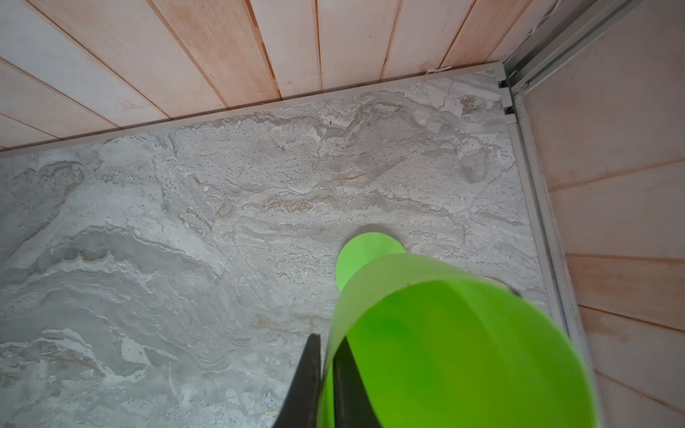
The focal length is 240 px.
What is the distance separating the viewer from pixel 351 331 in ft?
0.489

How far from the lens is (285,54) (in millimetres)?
228

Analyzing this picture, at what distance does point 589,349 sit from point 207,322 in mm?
421

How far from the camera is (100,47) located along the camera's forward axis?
0.637 feet

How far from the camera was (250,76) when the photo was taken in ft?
0.814

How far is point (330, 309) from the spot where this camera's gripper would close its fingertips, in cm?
15.1

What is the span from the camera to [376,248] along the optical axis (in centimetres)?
23.7

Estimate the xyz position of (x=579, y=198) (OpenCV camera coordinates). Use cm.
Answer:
(27.3, -1.2, 25.7)

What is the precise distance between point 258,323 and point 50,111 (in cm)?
30.0

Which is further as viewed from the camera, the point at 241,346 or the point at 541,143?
the point at 541,143

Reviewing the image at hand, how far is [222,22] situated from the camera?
19.0 centimetres

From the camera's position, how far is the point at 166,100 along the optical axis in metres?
0.261

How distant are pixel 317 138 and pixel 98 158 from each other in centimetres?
24.6

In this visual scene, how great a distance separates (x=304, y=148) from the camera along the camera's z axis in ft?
0.845

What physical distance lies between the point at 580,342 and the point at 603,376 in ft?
0.107

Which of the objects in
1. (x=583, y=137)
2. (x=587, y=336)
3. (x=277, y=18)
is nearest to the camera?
(x=277, y=18)

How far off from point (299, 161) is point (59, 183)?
0.270 meters

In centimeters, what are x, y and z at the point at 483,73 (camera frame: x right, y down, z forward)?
(17.0, -13.7, 25.5)

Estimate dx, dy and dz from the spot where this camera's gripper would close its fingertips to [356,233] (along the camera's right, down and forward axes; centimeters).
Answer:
(3.2, -2.8, 15.1)

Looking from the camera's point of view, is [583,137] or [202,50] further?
[583,137]

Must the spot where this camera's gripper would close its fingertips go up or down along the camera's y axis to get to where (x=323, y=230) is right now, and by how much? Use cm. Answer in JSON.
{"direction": "up", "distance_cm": 3.0}

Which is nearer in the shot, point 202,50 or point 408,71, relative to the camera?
point 202,50

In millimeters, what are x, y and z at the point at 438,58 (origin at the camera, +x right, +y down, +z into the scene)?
(123, -154, 258)

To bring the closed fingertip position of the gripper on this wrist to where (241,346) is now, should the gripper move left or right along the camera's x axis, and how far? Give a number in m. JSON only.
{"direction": "left", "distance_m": 0.083}

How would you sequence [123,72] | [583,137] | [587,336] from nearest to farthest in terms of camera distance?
[123,72], [583,137], [587,336]

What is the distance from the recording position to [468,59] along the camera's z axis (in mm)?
267

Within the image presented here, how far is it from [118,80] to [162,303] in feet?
0.687
